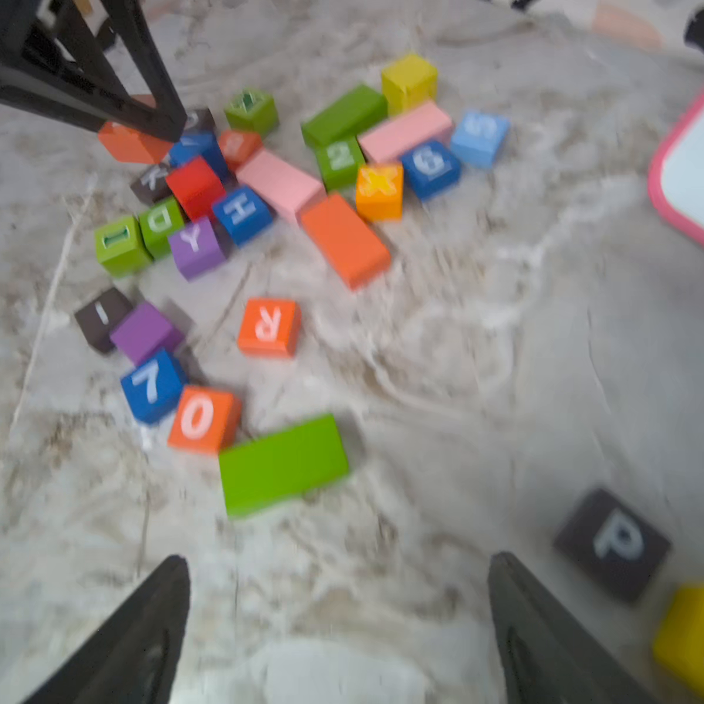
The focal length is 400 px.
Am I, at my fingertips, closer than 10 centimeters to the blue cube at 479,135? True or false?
false
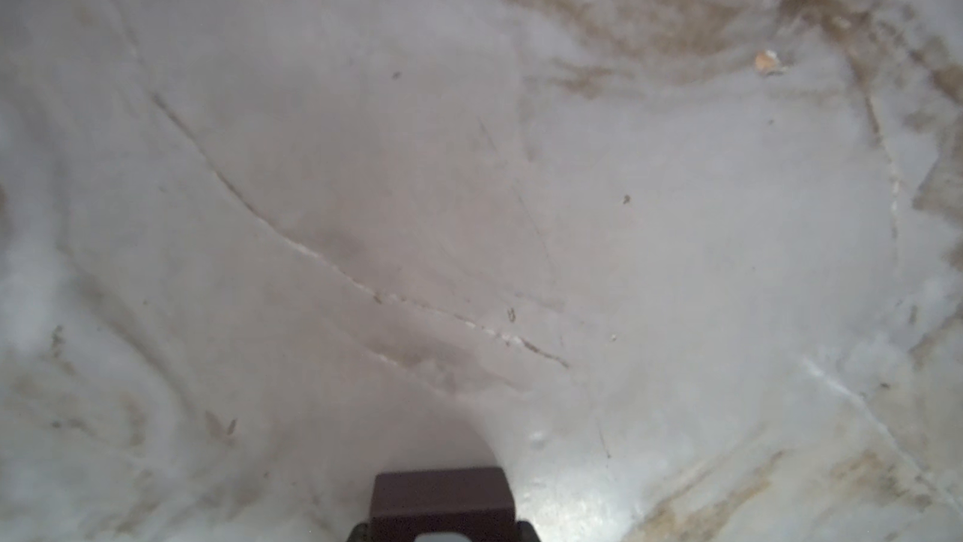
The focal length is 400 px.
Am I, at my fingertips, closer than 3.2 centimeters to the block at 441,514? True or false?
true
